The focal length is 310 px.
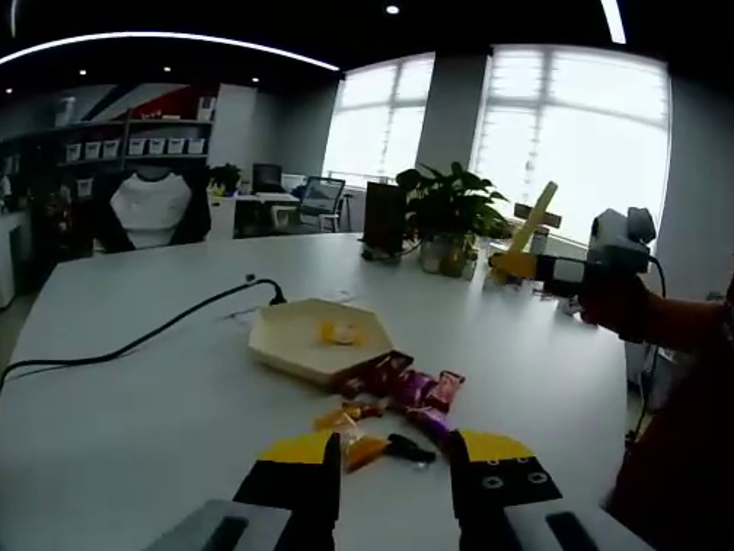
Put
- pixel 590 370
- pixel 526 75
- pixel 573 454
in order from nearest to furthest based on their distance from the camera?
pixel 573 454, pixel 590 370, pixel 526 75

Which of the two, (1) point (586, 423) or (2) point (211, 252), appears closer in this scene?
(1) point (586, 423)

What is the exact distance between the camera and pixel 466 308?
0.693 meters

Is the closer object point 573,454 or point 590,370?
point 573,454

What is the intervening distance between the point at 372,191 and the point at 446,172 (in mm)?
1761

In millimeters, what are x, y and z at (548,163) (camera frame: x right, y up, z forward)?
(1421, 927, 2031)

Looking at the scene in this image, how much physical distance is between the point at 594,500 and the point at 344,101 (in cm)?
441.9

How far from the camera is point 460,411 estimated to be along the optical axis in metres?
0.336

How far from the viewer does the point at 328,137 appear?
396.7 centimetres

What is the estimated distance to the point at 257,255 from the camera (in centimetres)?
87.2

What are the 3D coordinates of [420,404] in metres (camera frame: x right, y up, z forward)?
(0.061, -0.151, 0.333)

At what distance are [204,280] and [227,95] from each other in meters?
4.703

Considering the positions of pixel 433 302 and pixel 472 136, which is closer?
pixel 433 302

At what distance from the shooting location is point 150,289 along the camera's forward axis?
534mm

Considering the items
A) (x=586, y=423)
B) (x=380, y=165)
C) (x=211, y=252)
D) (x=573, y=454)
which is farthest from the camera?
(x=380, y=165)

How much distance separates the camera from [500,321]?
0.639 metres

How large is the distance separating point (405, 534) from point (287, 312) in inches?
14.88

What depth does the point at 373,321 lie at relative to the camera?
1.611 feet

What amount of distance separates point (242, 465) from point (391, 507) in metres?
0.137

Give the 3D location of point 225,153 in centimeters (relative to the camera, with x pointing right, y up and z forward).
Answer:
(-222.5, 189.4, 413.0)

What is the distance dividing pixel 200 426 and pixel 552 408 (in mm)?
444

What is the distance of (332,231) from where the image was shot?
2811 mm

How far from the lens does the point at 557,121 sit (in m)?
1.903
